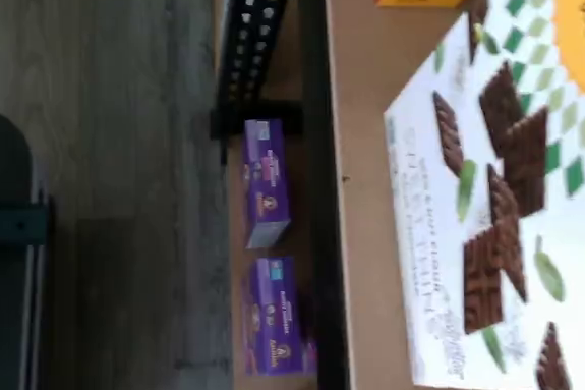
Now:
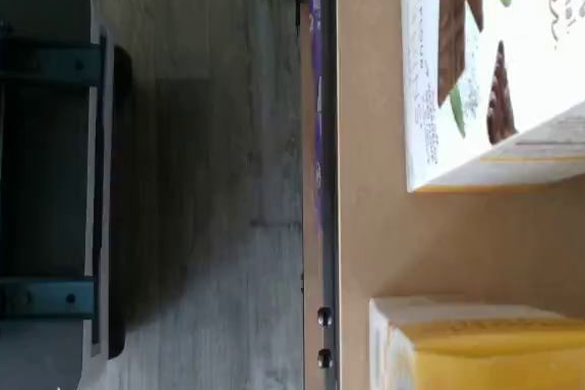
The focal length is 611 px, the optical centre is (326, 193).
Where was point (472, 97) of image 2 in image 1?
[515, 346]
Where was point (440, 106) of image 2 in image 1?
[467, 334]
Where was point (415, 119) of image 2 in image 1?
[427, 329]
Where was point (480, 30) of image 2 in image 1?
[524, 301]
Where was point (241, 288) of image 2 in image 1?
out of view
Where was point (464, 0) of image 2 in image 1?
[499, 268]
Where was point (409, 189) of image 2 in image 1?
[416, 383]
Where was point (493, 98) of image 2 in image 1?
[544, 359]
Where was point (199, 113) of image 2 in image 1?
[123, 252]
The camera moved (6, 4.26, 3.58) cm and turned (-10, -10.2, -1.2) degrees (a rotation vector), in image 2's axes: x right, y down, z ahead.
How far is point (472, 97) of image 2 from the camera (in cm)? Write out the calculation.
Match in image 1: (515, 346)
Lens distortion: small
Corrected for the turn = (515, 346) rotated by (10, 10.2, 1.2) degrees = (633, 248)
Disparity in x = 633 − 472 = 161 px
Pixels from centre = 633 − 326 = 307 px
Depth = (focal length × move right − pixels from centre × move ahead) ÷ disparity = (611 × 6 − 307 × 3.58) ÷ 161 = (3666 − 1099.06) ÷ 161 = 2566.94 ÷ 161 = 15.9 cm
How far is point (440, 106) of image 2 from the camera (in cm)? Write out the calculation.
Match in image 1: (467, 334)
Lens distortion: small
Corrected for the turn = (467, 334) rotated by (10, 10.2, 1.2) degrees = (581, 234)
Disparity in x = 581 − 440 = 141 px
Pixels from centre = 581 − 326 = 255 px
Depth = (focal length × move right − pixels from centre × move ahead) ÷ disparity = (611 × 6 − 255 × 3.58) ÷ 141 = (3666 − 912.9) ÷ 141 = 2753.1 ÷ 141 = 19.5 cm
